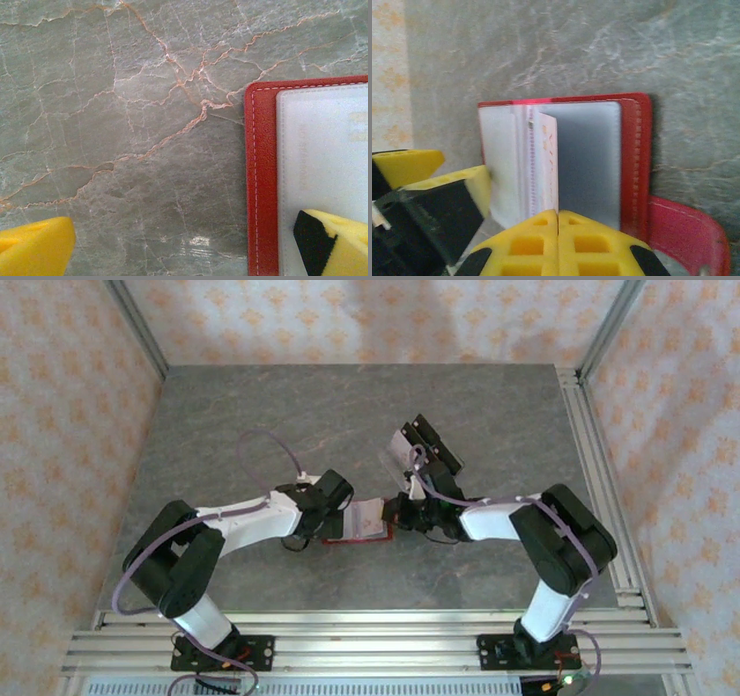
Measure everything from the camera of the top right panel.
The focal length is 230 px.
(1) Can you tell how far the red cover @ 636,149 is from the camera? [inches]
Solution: That's 3.6 in.
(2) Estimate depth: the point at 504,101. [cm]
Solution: Looks like 17.9 cm.
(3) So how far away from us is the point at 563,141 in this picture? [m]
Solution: Maybe 0.117 m.
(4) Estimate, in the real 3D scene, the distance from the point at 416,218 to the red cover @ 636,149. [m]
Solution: Best guess: 0.129 m.
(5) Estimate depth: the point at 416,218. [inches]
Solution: The camera is 5.2 in from the point at 416,218.
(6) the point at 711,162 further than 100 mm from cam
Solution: no
